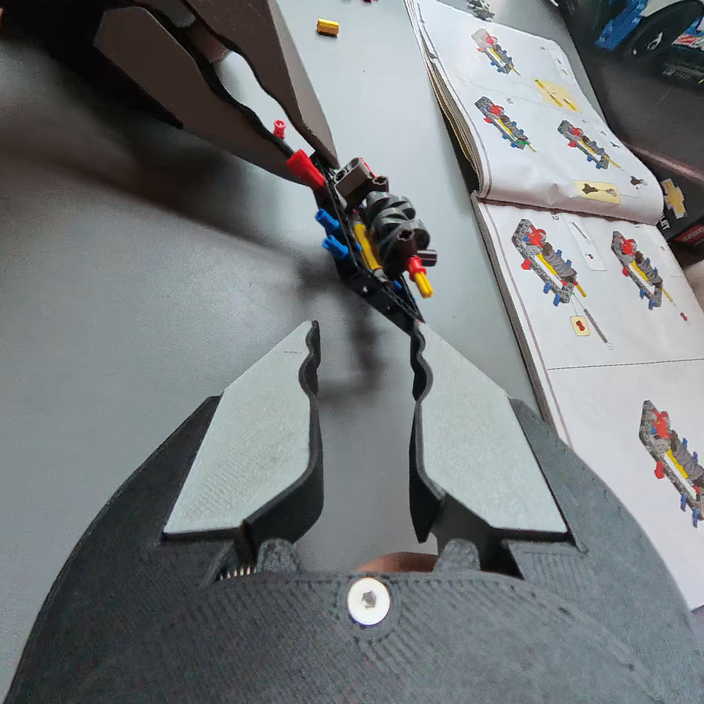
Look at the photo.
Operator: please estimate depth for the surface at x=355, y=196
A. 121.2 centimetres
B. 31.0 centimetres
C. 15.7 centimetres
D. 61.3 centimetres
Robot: C
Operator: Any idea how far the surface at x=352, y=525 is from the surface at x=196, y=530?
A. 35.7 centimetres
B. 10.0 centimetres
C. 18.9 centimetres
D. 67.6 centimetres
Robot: B
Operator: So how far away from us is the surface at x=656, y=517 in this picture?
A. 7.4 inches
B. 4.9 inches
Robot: A
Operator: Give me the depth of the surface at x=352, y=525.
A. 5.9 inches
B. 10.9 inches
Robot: A
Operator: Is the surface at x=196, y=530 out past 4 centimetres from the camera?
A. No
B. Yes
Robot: B
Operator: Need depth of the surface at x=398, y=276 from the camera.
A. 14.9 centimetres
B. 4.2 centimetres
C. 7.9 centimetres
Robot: A
